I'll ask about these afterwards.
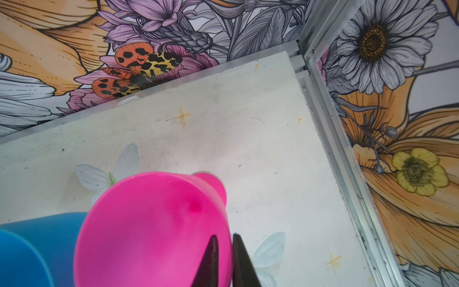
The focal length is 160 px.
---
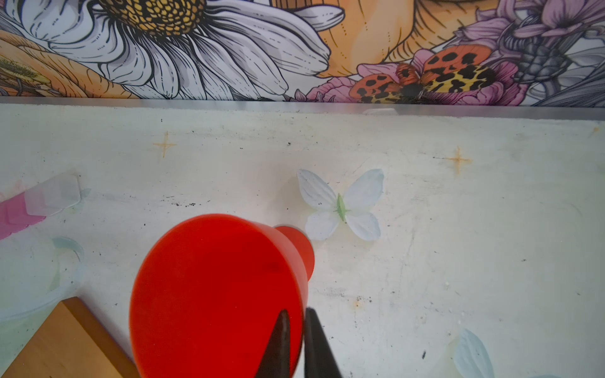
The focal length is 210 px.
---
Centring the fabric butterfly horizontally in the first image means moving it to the right.
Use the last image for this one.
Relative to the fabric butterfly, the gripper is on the left.
